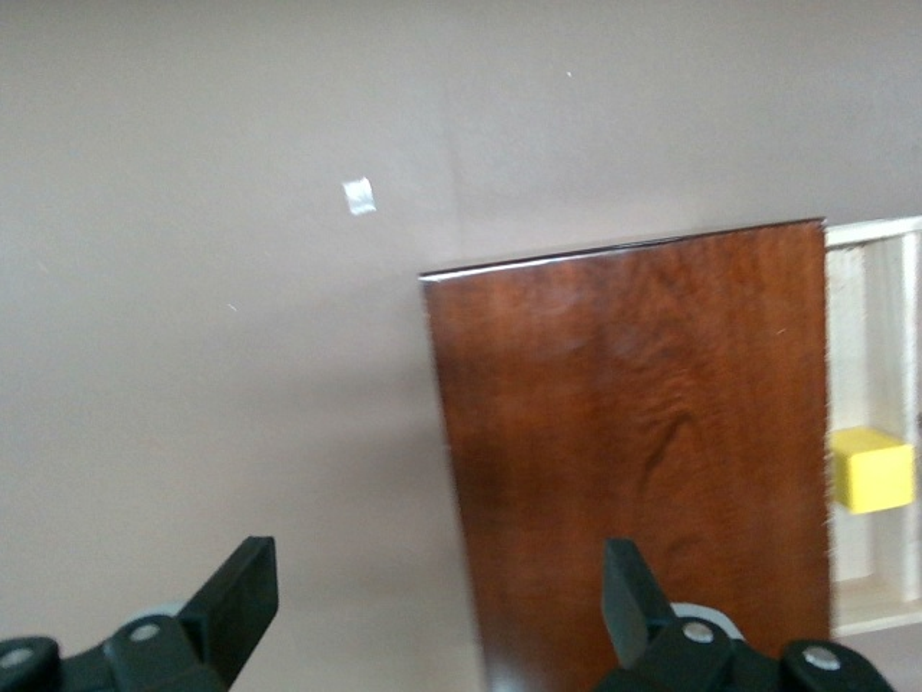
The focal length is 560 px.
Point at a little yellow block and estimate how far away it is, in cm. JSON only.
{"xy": [875, 464], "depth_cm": 42.9}
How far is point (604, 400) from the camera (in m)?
0.364
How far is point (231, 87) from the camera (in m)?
0.517
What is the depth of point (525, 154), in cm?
53.5
